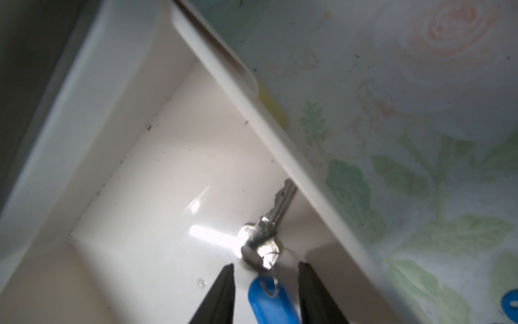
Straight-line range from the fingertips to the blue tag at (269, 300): 0.6 in.
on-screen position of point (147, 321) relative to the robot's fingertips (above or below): Below.
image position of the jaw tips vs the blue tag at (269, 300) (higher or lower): Higher.
